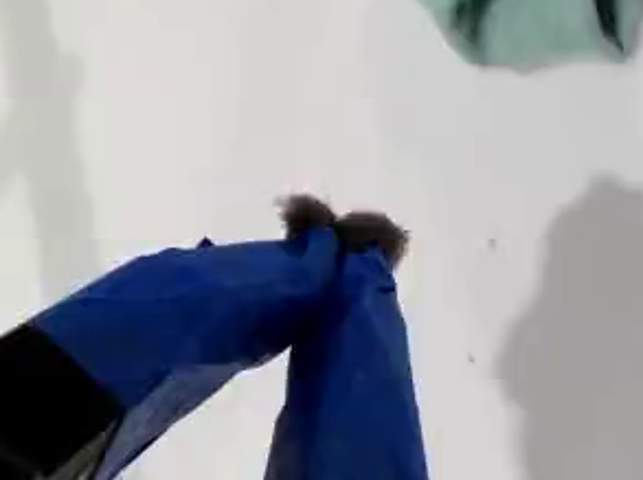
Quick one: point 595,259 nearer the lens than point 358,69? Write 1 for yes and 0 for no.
1
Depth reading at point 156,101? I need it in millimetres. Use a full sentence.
The camera sees point 156,101 at a depth of 332 mm.
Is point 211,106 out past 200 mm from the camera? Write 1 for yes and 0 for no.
1
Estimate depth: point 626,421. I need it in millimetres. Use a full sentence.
Seen from the camera, point 626,421 lies at a depth of 235 mm.
